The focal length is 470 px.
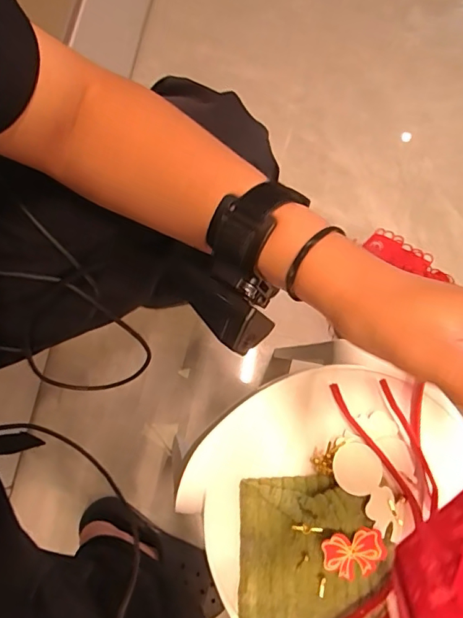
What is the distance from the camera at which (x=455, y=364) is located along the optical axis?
0.187 metres

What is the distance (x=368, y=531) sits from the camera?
38.9 cm

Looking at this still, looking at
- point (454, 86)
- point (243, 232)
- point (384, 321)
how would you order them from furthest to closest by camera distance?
point (454, 86)
point (243, 232)
point (384, 321)

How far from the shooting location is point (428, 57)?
100.8 cm

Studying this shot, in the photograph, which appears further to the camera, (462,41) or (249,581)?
(462,41)

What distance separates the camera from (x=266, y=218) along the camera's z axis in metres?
0.257

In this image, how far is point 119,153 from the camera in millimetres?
290

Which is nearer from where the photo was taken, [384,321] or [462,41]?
[384,321]

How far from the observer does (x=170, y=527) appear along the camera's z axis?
80.7cm

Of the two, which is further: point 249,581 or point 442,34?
point 442,34

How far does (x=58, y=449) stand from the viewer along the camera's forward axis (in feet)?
2.742

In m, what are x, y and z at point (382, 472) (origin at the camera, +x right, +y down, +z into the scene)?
(0.129, 0.139, 0.405)

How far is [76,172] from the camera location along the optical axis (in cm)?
30.1

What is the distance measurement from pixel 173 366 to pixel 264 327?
1.905 feet

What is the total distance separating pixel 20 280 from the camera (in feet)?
1.320

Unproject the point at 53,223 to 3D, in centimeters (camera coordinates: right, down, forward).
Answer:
(-14.0, -6.7, 37.2)

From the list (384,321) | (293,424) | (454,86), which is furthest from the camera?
(454,86)

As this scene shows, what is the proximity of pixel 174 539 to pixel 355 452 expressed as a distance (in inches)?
19.37

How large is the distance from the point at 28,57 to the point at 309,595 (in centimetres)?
42.7

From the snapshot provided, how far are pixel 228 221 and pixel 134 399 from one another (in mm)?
627

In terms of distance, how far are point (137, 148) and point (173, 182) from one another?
0.097 ft

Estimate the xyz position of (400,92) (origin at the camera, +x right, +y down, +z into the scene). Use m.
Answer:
(0.348, -0.446, 0.978)

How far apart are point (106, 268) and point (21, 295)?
8.4 centimetres
